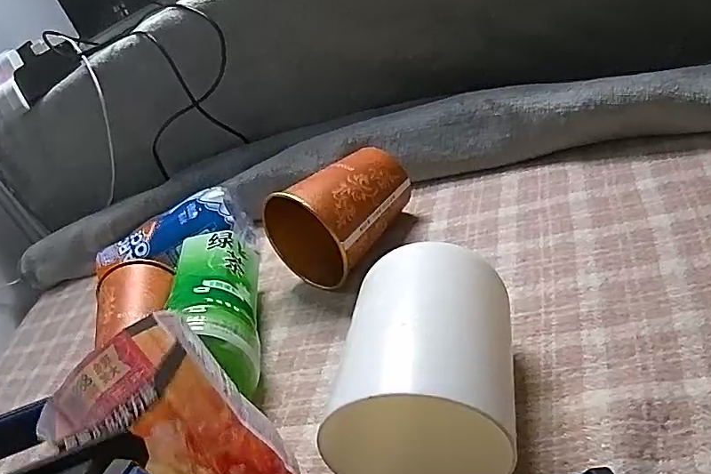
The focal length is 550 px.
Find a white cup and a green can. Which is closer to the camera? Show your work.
White cup: at (419, 417), depth ≈ 17.9 cm
Green can: at (217, 273), depth ≈ 32.8 cm
Compare the depths: 17.9 < 32.8
Closer: white cup
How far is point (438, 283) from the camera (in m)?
0.21
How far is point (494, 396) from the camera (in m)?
0.18
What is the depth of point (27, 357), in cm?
49.7
